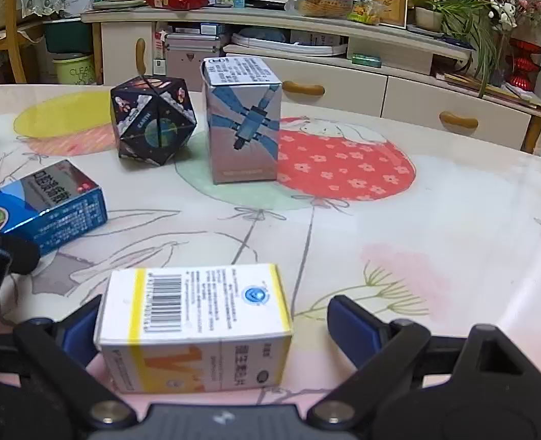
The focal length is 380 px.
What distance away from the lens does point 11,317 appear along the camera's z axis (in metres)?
0.136

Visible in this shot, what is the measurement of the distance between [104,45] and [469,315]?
4.564ft

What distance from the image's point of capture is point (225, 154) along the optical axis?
0.221m

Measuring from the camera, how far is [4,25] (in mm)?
1065

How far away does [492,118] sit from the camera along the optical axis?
999 mm

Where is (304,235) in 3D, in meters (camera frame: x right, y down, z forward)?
(0.018, 0.008, 0.199)

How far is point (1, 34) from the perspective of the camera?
1.054 m

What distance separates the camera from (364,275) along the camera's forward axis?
178 mm

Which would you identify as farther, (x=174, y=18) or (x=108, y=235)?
(x=174, y=18)

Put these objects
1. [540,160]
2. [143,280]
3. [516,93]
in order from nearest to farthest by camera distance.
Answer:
[143,280] → [540,160] → [516,93]

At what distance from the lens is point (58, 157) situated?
0.819 feet

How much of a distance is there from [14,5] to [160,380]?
1516 millimetres

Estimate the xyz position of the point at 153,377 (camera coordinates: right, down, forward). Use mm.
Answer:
(-33, 47, 100)

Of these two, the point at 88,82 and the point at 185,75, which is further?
the point at 88,82

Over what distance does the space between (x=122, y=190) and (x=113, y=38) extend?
1.203 m

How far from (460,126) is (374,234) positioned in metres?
1.029

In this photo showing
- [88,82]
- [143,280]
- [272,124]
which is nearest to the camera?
[143,280]

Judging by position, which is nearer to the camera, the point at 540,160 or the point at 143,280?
the point at 143,280

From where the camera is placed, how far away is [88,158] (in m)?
0.249

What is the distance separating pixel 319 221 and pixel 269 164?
5.1 centimetres

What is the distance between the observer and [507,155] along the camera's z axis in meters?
0.302

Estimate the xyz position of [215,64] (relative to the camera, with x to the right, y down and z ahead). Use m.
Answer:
(-0.033, -0.099, 0.224)

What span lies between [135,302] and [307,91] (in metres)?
1.069
